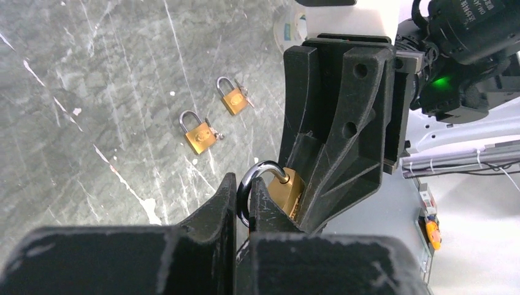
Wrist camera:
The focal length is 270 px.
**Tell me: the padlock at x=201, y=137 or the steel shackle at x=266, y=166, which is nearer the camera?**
The steel shackle

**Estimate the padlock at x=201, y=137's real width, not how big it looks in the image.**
Approximately 3.7 cm

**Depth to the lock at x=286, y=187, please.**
Approximately 15.9 cm

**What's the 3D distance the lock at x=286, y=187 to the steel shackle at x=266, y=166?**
Approximately 2.2 cm

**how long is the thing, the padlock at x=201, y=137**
Approximately 5.8 cm

